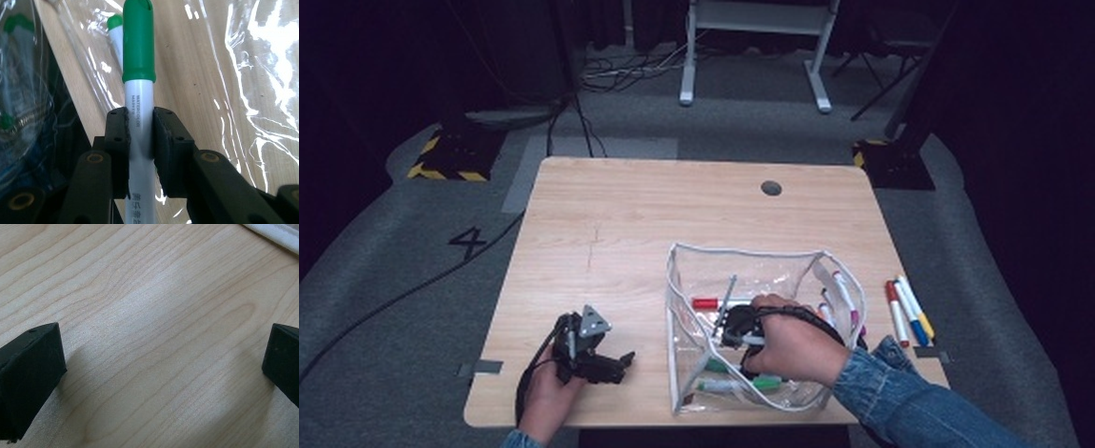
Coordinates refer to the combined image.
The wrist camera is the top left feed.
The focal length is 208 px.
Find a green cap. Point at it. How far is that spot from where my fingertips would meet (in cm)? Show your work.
Where the fingertips would meet: at (137, 121), depth ≈ 11.2 cm
Green cap: at (139, 53), depth ≈ 11.0 cm
Ahead = object depth - fingertip depth = 11.0 - 11.2 = -0.2 cm
Right of the fingertips ≈ 0.1 cm
Down from the fingertips ≈ -3.7 cm
Straight-line distance = √(ahead² + right² + down²) = √((-0.2)² + 0.1² + (-3.7)²) = 3.7 cm
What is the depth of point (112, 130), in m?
0.085
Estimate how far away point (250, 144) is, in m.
0.167
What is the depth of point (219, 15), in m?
0.147
